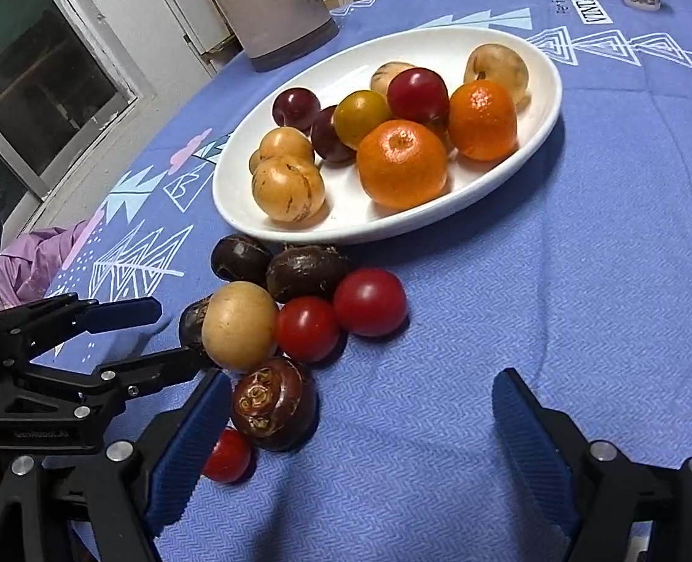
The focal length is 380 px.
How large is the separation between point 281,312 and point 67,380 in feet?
0.348

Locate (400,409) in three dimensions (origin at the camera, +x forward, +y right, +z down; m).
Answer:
(0.148, 0.022, 0.053)

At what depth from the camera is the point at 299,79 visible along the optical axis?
32.6cm

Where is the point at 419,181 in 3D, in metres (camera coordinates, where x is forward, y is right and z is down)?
(0.177, 0.035, -0.048)

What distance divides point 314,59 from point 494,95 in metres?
0.388

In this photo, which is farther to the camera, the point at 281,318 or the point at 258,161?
the point at 258,161

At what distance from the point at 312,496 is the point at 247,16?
601 millimetres

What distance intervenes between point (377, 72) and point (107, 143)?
135.4cm

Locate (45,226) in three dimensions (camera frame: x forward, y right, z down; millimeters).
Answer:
(994, -1046, -183)

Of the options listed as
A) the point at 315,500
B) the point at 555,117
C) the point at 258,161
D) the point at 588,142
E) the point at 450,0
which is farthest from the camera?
the point at 450,0

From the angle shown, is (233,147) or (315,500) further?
(233,147)

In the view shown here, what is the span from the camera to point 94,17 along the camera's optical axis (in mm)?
949

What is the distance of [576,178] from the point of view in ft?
0.572

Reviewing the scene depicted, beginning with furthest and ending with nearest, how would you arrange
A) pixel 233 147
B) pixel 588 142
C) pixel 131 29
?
pixel 131 29, pixel 233 147, pixel 588 142

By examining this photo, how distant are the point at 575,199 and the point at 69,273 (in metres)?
0.517

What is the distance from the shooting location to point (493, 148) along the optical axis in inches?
7.02

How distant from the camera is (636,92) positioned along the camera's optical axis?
7.47 inches

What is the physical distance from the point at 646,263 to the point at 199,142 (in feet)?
1.589

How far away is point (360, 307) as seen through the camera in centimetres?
15.8

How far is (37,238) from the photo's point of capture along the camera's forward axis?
74.6cm

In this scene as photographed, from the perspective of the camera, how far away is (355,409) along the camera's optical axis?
0.156m

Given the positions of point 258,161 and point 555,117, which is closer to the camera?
point 555,117

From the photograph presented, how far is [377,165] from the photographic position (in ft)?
0.590
